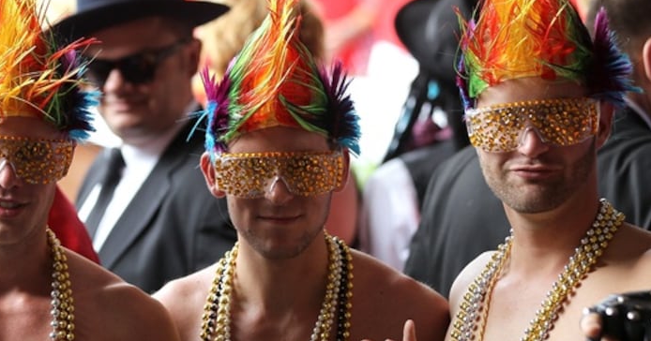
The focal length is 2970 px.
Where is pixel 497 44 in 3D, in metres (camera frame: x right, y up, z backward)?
(0.38, 0.28, -6.53)

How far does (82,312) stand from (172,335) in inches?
8.6

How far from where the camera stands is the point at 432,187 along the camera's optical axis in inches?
352

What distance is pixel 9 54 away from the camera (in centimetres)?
664

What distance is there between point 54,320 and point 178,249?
2837mm

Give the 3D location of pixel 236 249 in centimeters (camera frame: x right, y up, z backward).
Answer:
(-22, -19, -725)

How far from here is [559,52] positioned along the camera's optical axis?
256 inches

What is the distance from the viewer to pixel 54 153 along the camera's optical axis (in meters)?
6.63

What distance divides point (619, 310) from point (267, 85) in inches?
72.7

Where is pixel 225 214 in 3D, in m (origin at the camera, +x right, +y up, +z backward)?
(-0.29, -0.13, -8.51)

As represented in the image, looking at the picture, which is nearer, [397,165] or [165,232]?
[165,232]

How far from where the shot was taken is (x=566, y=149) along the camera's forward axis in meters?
6.40

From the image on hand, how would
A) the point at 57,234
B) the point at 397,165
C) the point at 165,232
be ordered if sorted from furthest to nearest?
the point at 397,165 → the point at 165,232 → the point at 57,234

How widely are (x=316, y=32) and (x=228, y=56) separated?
36 centimetres

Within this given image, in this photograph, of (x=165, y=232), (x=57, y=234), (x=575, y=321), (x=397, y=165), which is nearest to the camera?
(x=575, y=321)

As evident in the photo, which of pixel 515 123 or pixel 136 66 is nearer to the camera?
pixel 515 123

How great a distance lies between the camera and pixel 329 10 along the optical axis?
21278 millimetres

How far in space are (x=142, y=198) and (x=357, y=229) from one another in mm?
1644

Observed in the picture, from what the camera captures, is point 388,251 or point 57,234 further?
point 388,251

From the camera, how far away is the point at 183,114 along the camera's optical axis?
10.1 metres

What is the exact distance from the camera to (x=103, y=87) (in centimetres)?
990

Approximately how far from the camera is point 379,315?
279 inches

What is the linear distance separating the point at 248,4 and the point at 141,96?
52.3 inches
